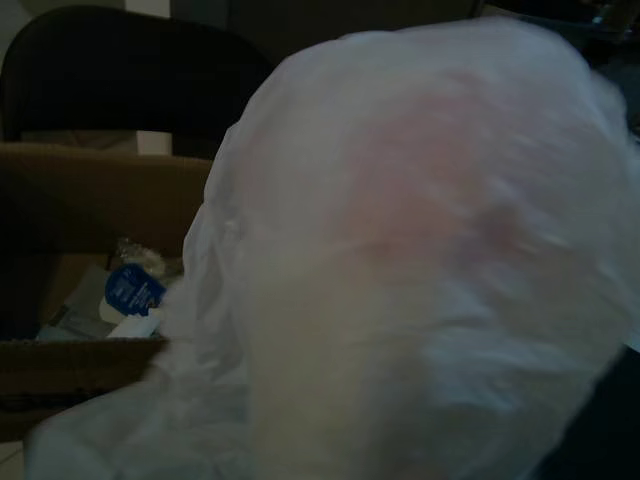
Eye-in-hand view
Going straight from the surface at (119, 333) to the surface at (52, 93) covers 36 cm.
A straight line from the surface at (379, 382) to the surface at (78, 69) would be 67 cm long.
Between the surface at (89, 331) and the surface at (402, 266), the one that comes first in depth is the surface at (402, 266).
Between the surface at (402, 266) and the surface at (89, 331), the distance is 53 cm.
